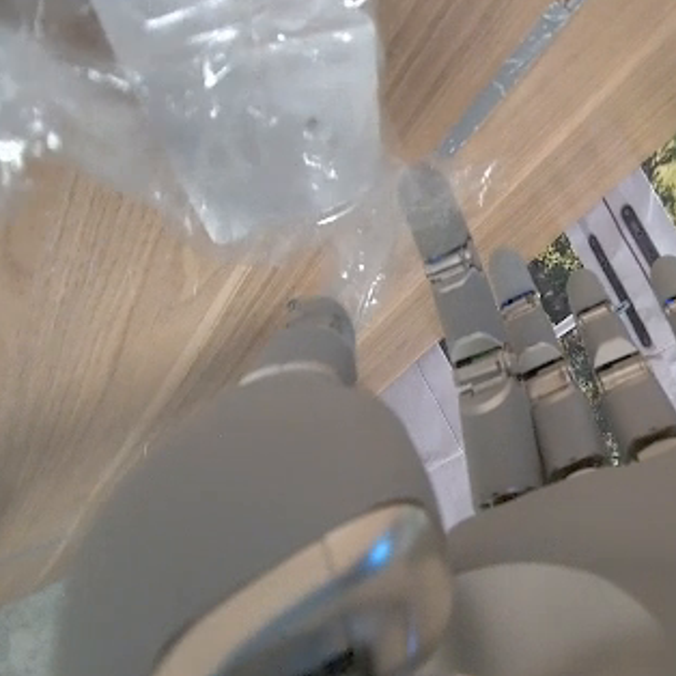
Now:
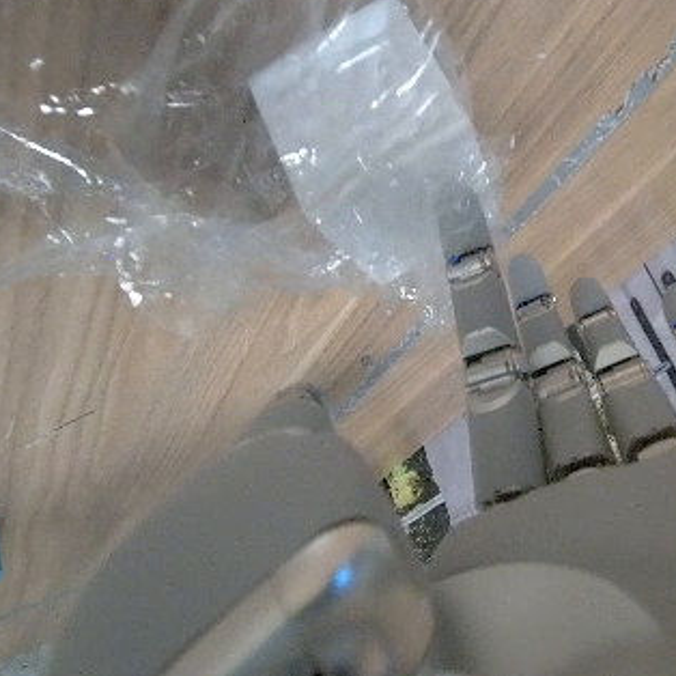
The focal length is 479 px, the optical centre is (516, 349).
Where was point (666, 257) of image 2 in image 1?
[625, 189]
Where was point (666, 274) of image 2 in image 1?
[625, 208]
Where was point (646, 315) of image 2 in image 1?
[605, 252]
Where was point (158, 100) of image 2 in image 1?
out of view
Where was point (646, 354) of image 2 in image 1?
[605, 293]
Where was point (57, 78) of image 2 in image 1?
out of view
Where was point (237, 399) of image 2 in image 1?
[138, 352]
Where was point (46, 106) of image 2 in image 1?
out of view
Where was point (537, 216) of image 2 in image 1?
[479, 133]
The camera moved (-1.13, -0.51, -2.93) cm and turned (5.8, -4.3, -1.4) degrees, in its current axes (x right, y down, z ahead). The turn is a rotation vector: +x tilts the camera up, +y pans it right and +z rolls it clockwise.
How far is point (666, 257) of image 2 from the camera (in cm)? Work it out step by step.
Same point in image 1: (625, 189)
Lens distortion: small, but non-square pixels can throw off triangulation
Estimated depth ≈ 52.2 cm
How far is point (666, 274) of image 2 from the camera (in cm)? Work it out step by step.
Same point in image 1: (625, 208)
Lens distortion: small, but non-square pixels can throw off triangulation
Estimated depth ≈ 52.2 cm
